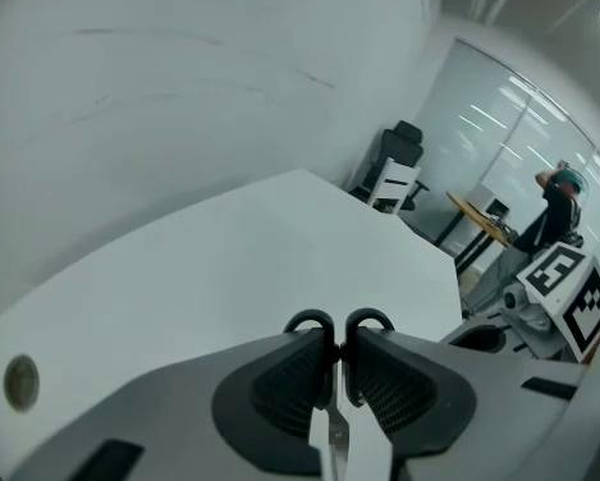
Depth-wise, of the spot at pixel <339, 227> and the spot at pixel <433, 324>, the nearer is the spot at pixel <433, 324>.
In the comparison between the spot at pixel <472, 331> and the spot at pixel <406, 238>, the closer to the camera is the spot at pixel <472, 331>.
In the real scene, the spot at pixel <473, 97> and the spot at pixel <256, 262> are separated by 107.4 inches, point to point.
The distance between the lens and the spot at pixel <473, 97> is 50.9 inches.
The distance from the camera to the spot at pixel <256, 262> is 12.6 inches.
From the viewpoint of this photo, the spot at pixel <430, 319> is 12.3 inches away.
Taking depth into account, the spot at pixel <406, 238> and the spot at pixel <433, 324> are 10.8 inches apart.
